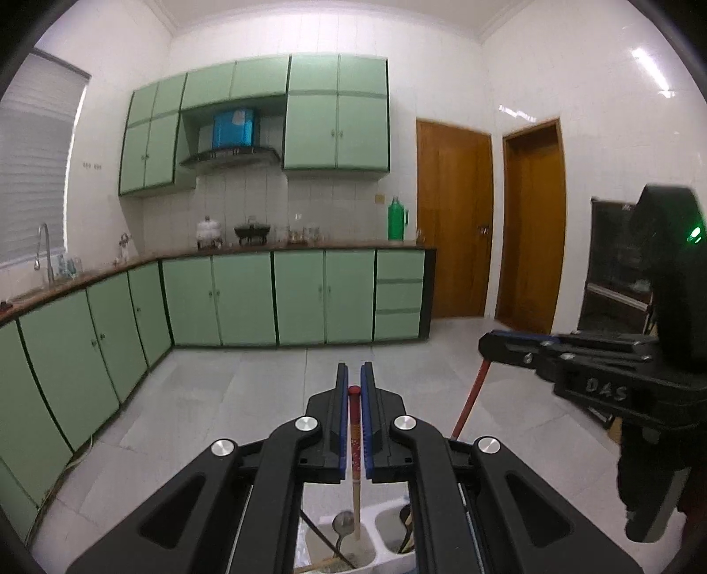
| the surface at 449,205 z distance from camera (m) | 2.38 |
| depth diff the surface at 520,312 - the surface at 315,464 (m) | 2.33 |
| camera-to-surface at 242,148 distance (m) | 1.61 |
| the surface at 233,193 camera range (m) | 2.11 |
